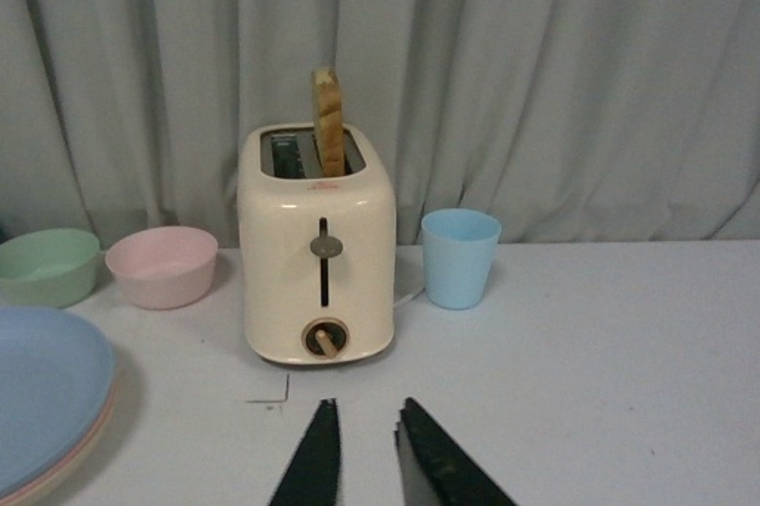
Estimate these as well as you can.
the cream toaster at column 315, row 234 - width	0.12 metres
